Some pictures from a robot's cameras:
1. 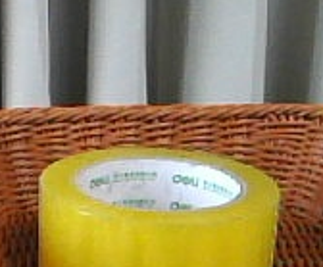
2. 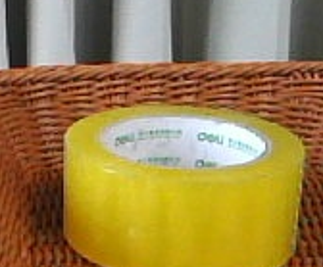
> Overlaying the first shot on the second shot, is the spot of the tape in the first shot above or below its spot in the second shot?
below
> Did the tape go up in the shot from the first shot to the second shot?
yes
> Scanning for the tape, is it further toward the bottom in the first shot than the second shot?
yes
